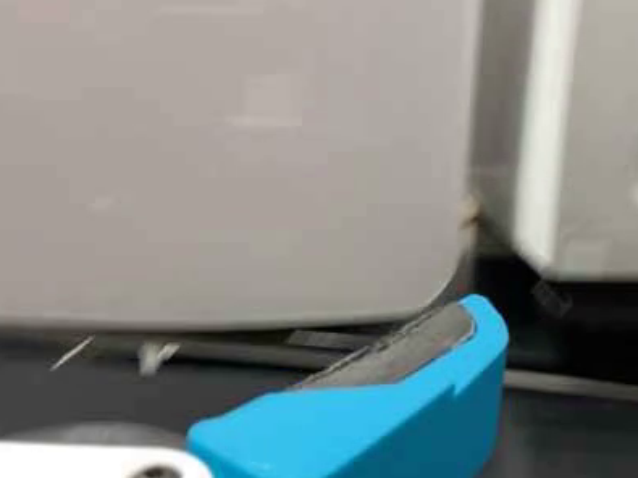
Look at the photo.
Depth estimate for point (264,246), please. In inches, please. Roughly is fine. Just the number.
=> 14
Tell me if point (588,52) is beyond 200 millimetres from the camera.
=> Yes
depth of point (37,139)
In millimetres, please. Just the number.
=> 341
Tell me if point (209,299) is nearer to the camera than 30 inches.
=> Yes
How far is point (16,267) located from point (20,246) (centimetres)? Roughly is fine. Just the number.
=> 1
